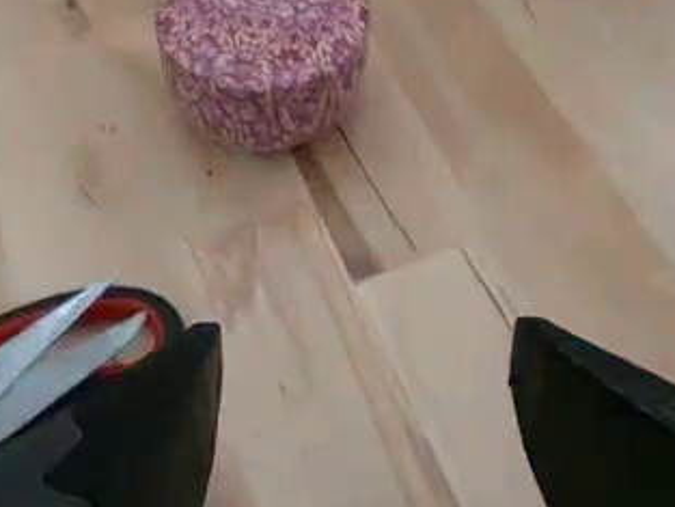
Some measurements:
closer to camera: the spot at (x=630, y=3) or the pink tin at pixel (x=259, y=39)?
Answer: the pink tin at pixel (x=259, y=39)
Work out how far the red-handled scissors at pixel (x=16, y=363) is from the camera's viewpoint.
Answer: 6.6 in
What's the depth of the spot at (x=665, y=350) in this frame?
Answer: 7.7 in
What's the camera's distance to the spot at (x=624, y=337)?
Answer: 7.7 in
In the actual world, the red-handled scissors at pixel (x=16, y=363) is how far from the pink tin at pixel (x=259, y=39)?
Answer: 4.1 in
What's the range from the camera to the spot at (x=645, y=350)?
Answer: 7.7 in
How far off is the spot at (x=374, y=78) from whoever took this picture?
Answer: 9.3 in
Looking at this photo, what's the depth of the spot at (x=37, y=266)?
Answer: 7.8 in
